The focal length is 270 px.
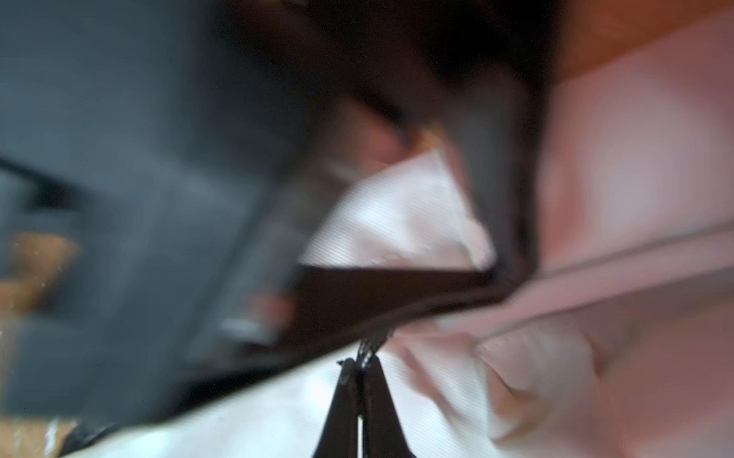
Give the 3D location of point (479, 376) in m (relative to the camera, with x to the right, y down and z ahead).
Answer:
(0.047, 0.058, 0.119)

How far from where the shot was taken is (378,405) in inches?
2.87

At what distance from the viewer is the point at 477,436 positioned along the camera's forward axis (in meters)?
0.116

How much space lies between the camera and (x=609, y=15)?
123 mm

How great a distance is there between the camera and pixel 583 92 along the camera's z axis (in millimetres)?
96

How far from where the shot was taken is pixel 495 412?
0.116 m

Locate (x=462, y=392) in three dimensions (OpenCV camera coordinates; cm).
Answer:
(4.0, 6.4, 12.0)

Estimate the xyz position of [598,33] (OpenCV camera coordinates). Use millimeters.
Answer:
(106, -84, 124)

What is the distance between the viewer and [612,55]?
4.89 inches

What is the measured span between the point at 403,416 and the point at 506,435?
0.040 meters

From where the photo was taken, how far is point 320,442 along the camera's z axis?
0.063 meters

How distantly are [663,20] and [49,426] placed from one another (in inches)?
17.38

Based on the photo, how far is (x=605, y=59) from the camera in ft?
0.409

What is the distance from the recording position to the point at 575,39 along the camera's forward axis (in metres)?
0.126
